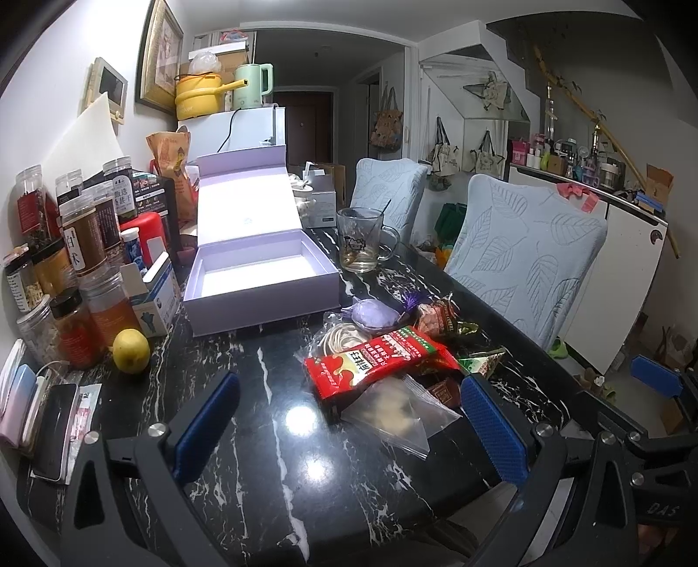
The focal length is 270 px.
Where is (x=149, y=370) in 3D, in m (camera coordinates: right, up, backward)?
(-0.252, -0.096, -0.263)

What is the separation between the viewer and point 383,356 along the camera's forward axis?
0.259 meters

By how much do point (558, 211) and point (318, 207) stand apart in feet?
2.144

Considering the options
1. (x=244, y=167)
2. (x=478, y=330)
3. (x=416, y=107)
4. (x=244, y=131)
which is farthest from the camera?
(x=416, y=107)

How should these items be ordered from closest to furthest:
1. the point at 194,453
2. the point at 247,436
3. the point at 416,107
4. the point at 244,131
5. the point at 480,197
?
the point at 194,453
the point at 247,436
the point at 480,197
the point at 244,131
the point at 416,107

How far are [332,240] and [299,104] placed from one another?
3766 millimetres

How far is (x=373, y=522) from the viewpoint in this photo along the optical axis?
0.145 meters

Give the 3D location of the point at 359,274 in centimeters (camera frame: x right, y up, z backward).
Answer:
(2.3, 3.9, -50.0)

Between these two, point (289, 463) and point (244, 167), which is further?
point (244, 167)

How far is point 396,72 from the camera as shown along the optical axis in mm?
1751

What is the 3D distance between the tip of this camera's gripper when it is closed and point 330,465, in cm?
12.4

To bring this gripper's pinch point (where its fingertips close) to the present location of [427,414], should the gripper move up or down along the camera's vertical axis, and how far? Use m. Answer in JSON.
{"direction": "down", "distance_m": 0.067}

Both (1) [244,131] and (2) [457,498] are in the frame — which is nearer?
(2) [457,498]

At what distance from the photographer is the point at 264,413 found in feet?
0.771

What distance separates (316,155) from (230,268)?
3.824 metres

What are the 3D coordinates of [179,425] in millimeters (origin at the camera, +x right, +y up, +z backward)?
(-54, -42, -66)

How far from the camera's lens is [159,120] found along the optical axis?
75.0 cm

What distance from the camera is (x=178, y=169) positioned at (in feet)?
1.448

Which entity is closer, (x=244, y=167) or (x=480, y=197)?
(x=244, y=167)

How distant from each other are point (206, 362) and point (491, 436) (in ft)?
1.018

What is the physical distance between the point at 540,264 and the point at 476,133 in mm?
2240

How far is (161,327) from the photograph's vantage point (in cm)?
31.7

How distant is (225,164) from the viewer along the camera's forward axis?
54.8 cm

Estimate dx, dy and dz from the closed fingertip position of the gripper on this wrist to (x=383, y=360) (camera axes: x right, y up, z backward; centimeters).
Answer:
(3.5, -2.9, -12.2)

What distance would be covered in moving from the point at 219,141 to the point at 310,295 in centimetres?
104.2

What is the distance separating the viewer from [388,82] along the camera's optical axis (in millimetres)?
1959

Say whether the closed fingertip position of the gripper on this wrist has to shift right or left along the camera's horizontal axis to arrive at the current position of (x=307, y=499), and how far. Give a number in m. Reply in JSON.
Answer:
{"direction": "left", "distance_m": 0.031}
